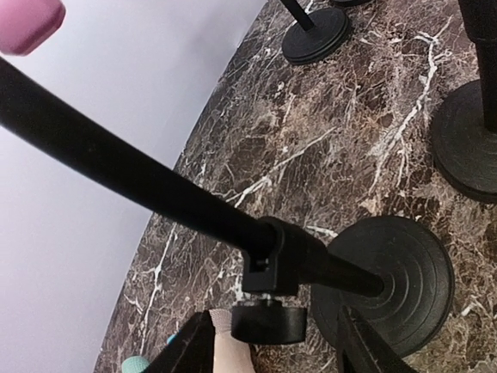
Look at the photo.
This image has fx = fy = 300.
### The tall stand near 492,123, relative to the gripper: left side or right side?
Right, as far as I can tell.

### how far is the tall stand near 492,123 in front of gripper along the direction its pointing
4.1 in.

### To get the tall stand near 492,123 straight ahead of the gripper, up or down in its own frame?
Shift up.

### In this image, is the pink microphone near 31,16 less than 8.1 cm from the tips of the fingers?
No

